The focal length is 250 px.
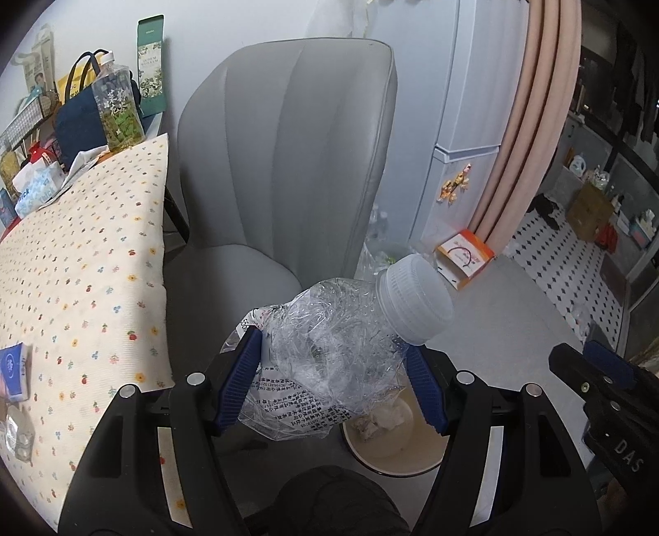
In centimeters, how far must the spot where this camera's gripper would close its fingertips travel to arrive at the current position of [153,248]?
19.7

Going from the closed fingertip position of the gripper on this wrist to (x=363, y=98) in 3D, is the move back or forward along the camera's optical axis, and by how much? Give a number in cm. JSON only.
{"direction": "forward", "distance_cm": 12.0}

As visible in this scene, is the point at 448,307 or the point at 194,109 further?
the point at 194,109

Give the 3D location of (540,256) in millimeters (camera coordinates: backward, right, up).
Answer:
(-1222, 1367, 51)

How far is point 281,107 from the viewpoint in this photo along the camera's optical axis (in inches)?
15.04

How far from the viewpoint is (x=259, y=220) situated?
20.94 inches

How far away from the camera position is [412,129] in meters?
0.741

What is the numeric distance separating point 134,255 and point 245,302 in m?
0.321

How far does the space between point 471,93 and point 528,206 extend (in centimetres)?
63.7

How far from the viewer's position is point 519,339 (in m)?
0.876

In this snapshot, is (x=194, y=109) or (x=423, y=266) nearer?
(x=423, y=266)

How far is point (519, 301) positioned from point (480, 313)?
0.951 feet

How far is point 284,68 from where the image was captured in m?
0.350

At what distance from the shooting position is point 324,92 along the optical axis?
306 millimetres

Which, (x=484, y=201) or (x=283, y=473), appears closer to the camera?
(x=283, y=473)

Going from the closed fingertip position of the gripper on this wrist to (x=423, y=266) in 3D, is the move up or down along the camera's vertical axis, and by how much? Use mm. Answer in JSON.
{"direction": "up", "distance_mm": 34}

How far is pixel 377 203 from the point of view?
43.12 inches

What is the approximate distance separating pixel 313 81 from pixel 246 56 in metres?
0.204

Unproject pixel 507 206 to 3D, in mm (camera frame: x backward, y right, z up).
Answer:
(-934, 817, 265)

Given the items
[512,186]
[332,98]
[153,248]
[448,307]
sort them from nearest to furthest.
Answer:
1. [448,307]
2. [153,248]
3. [332,98]
4. [512,186]

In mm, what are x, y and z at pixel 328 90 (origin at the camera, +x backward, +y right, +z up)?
(-300, -1, 246)

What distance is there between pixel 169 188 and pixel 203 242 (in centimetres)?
41.5

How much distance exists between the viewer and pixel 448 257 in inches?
41.06

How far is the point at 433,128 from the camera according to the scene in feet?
2.201

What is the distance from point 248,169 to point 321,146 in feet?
0.646

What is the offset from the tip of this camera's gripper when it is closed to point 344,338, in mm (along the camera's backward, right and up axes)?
(36, 6, 6)

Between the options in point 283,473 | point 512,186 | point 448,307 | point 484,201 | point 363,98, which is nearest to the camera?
point 448,307
